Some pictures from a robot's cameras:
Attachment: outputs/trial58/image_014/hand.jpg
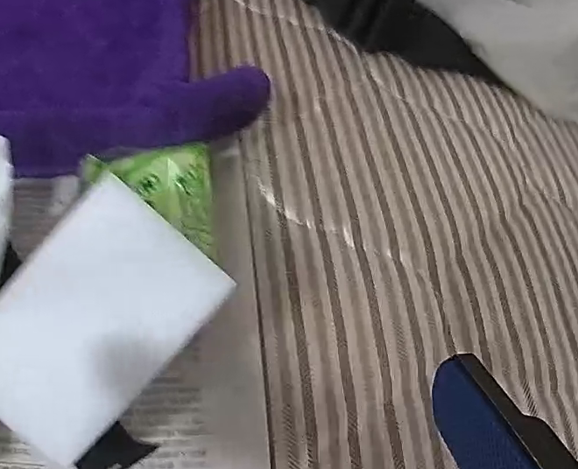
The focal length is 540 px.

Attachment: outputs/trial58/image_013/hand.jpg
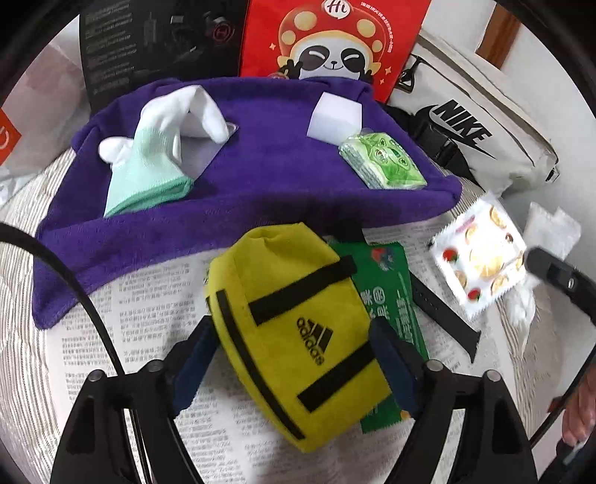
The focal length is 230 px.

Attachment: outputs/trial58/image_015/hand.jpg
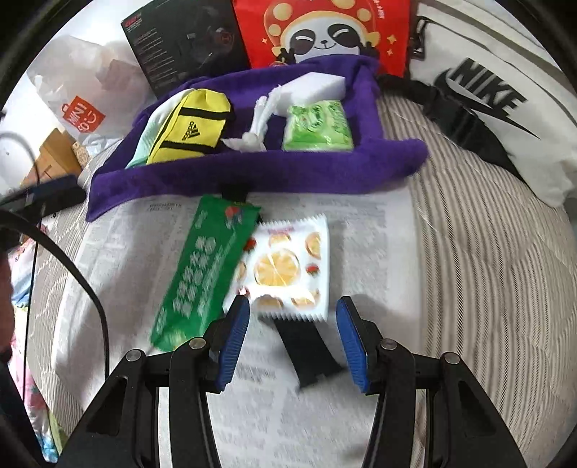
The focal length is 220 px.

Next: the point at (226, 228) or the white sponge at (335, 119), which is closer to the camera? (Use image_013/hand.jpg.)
the point at (226, 228)
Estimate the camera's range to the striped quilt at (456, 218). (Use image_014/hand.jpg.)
0.249 m
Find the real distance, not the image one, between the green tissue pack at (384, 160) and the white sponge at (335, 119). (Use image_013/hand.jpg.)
0.063 m
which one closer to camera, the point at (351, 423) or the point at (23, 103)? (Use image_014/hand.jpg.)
the point at (351, 423)
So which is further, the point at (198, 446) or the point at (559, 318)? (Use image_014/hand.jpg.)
the point at (559, 318)
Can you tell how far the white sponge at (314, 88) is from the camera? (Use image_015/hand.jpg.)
0.187 m
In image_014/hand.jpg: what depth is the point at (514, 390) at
0.208 m
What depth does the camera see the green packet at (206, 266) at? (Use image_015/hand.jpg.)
0.143 m
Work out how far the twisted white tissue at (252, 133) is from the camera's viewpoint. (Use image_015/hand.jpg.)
0.169 m
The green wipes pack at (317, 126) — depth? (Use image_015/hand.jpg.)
0.150 m
